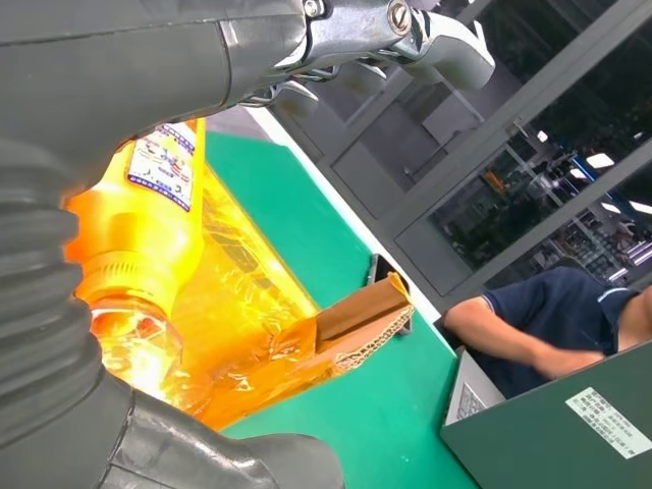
> Is the spot at x=144, y=332 at less than 8 centimetres from the camera?
No.
> I need to know: is the spot at x=96, y=218 over 50 centimetres from the camera?
No.
> What is the depth value of the spot at x=119, y=337? A rough figure will do. Don't use digits.
Eighteen centimetres.
> How much distance separates the camera from the spot at x=144, y=333? A rough figure will do. Don't use digits.
Eighteen centimetres.
> What's the camera depth reading for the spot at x=128, y=343? A rough figure will do. Don't use digits.
Eighteen centimetres.
> Give an estimate of the distance between the spot at x=144, y=332 and the spot at x=96, y=218. A rough figure will do. Don't use digits.
Six centimetres.
